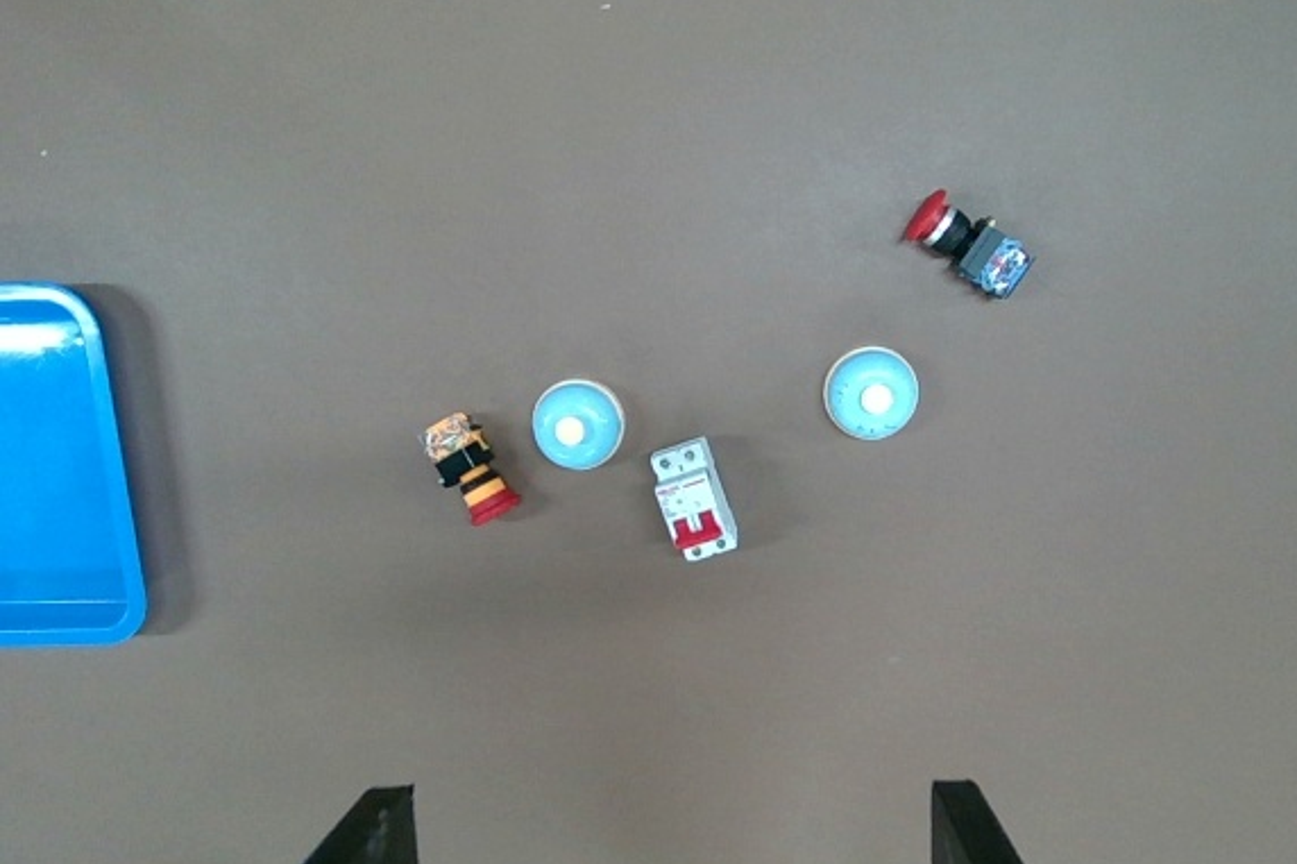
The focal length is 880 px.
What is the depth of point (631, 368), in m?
0.617
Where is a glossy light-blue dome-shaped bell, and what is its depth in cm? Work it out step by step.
Position in the image: (577, 413)
Opposite edges: (533, 425), (624, 425)
Size in pixels = 624 − 533 = 91 px
True size ≈ 6.1 cm
Depth = focal length × true size ÷ size in pixels = 880 × 6.1 ÷ 91 = 59.0 cm
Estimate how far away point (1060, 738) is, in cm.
65.8
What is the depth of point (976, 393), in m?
0.610
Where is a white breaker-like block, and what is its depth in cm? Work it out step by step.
Position in the image: (697, 515)
Opposite edges: (674, 447), (711, 555)
Size in pixels = √((711 − 674)² + (555 − 447)²) = 114 px
True size ≈ 7.5 cm
Depth = focal length × true size ÷ size in pixels = 880 × 7.5 ÷ 114 = 57.9 cm
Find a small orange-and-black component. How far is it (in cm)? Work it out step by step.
Position in the image: (456, 443)
Opposite edges: (440, 420), (496, 519)
Size in pixels = √((496 − 440)² + (519 − 420)²) = 114 px
True size ≈ 7.8 cm
Depth = focal length × true size ÷ size in pixels = 880 × 7.8 ÷ 114 = 60.2 cm
